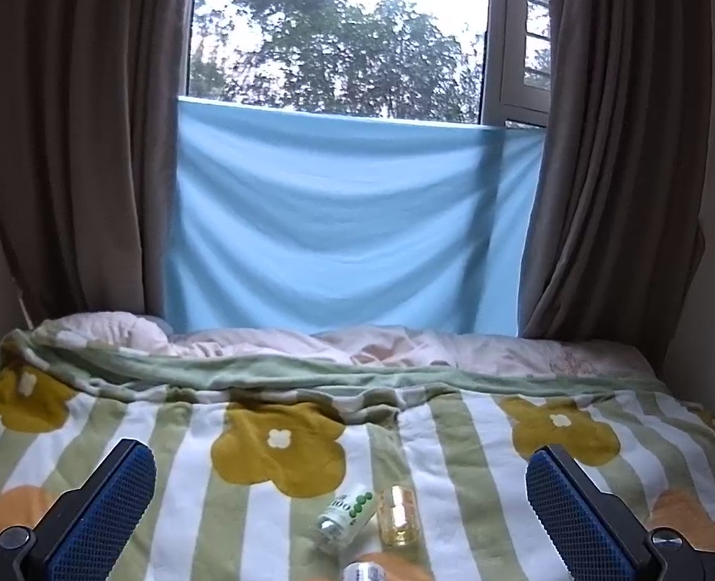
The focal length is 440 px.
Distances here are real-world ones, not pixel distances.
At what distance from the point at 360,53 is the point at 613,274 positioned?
0.980m

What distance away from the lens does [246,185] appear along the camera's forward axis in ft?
3.865

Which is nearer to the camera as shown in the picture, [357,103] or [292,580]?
[292,580]

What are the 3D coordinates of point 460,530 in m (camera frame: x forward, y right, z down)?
(0.613, 0.167, 0.376)

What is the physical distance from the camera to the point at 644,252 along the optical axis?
1.162m

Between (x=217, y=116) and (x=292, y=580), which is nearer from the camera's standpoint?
(x=292, y=580)

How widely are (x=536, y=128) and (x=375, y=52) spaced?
0.517m

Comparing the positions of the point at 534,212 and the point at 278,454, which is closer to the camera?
the point at 278,454

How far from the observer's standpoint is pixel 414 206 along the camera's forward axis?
49.10 inches

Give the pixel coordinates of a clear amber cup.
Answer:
[398, 516]

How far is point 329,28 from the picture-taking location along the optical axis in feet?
3.579

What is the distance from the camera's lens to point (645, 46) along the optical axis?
90.9 cm

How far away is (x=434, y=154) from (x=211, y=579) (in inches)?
44.82

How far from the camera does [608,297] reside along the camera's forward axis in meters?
1.222

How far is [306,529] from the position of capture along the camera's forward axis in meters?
0.600

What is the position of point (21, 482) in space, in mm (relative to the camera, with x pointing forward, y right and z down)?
(502, -534, 295)

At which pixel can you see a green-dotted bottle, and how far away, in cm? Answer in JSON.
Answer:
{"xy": [344, 514], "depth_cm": 57.3}

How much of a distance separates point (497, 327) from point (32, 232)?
143.8cm

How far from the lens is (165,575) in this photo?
479mm
